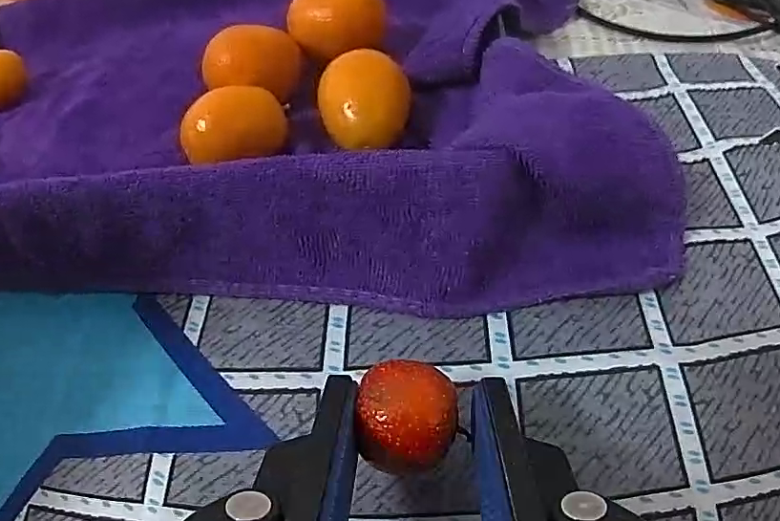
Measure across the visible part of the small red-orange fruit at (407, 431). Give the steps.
Real size ≈ 2.3 cm
Opposite edges: (407, 359), (407, 474)
Apparent size = 474 - 359 = 115 px
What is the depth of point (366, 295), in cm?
15.7
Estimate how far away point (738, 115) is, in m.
0.197
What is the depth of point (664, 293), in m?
0.152
